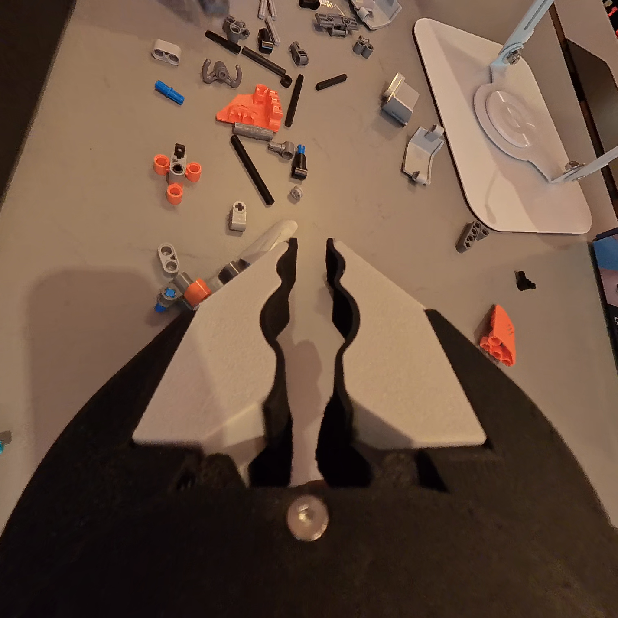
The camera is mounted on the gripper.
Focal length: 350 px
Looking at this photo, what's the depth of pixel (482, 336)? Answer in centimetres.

24.4

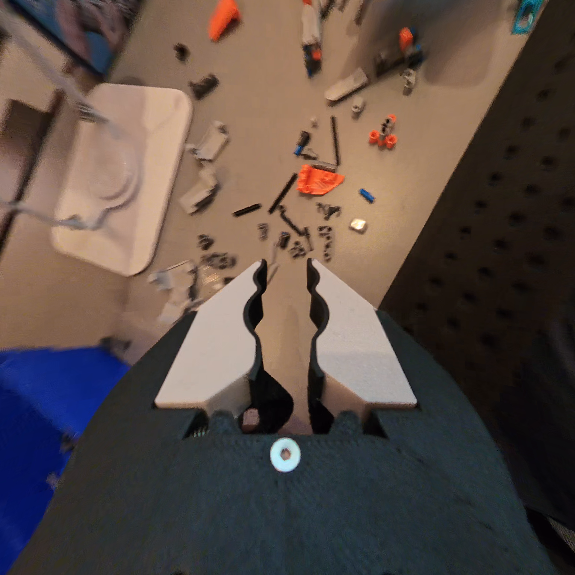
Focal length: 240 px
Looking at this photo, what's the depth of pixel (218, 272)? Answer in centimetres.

25.9

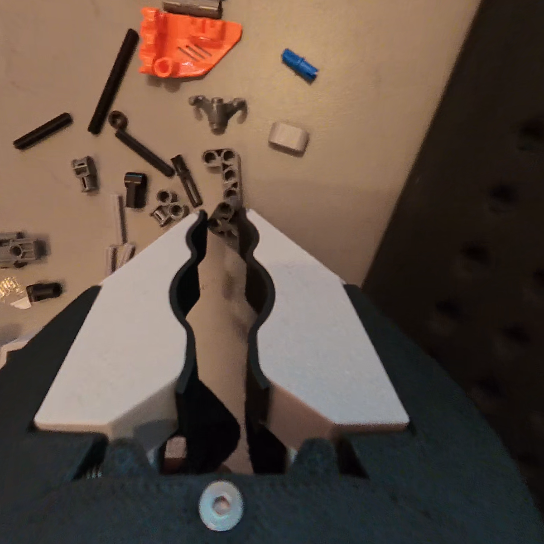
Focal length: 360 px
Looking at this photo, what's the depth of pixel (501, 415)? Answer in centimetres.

15.0

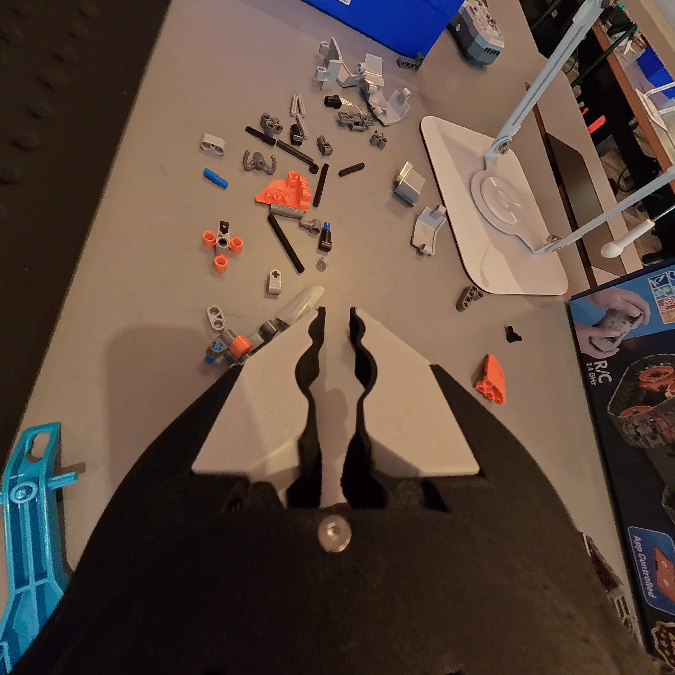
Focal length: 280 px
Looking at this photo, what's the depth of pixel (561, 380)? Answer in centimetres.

28.1

